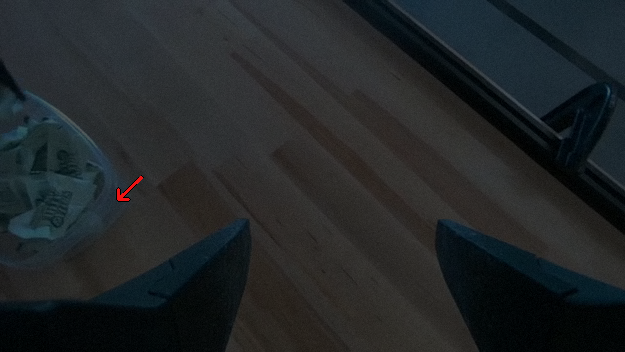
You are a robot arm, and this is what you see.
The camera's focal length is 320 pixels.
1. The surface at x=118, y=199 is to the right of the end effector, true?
no
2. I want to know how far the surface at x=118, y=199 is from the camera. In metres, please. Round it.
It's roughly 0.27 meters from the lens.
